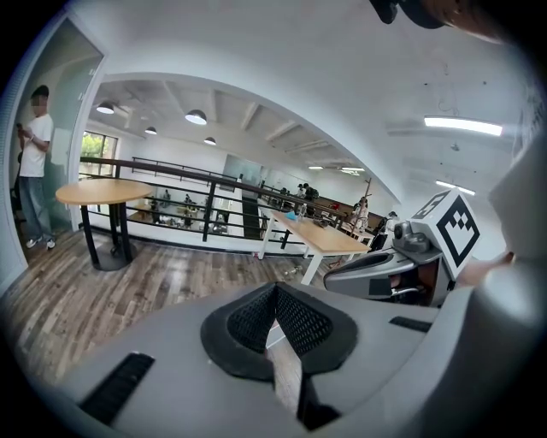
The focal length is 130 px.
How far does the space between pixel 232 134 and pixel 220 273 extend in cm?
686.7

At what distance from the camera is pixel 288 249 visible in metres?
2.293

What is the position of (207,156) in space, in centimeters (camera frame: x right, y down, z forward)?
(-351.0, -330.3, 596.7)

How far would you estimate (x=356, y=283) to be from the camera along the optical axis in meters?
0.111

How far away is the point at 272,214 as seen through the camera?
170.4 centimetres

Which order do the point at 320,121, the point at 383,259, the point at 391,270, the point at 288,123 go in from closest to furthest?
1. the point at 391,270
2. the point at 383,259
3. the point at 320,121
4. the point at 288,123

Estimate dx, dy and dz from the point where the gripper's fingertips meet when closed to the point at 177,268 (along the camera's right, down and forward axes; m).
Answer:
(-1.047, 0.477, 1.041)

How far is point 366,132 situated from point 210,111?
578.7cm

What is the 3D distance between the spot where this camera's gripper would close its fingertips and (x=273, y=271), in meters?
1.707

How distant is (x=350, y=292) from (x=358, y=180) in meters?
6.385

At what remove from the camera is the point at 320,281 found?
175.0 centimetres

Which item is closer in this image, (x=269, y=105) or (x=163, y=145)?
(x=269, y=105)

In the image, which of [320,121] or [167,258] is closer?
[167,258]

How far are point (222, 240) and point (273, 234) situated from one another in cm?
102.5

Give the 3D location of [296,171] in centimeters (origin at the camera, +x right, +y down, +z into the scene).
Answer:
(125.4, -270.9, 707.6)

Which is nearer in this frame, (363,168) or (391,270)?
(391,270)

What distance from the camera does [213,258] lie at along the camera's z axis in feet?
5.043

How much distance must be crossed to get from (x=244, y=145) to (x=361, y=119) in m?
5.688

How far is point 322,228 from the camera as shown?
1.613 m

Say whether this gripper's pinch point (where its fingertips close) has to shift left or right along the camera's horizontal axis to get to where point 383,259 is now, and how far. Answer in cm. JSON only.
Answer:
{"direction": "right", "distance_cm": 14.2}

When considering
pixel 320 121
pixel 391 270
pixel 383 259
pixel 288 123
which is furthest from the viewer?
pixel 288 123

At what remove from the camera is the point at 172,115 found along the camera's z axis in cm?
410.6

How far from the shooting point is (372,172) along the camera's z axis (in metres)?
2.452

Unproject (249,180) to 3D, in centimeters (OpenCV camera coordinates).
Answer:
(-140.6, -221.6, 729.5)

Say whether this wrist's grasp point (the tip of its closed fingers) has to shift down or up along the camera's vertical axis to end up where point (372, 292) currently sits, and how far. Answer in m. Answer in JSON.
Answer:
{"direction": "down", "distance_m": 0.020}

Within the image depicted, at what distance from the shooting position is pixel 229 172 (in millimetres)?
6731

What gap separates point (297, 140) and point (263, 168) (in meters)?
2.396
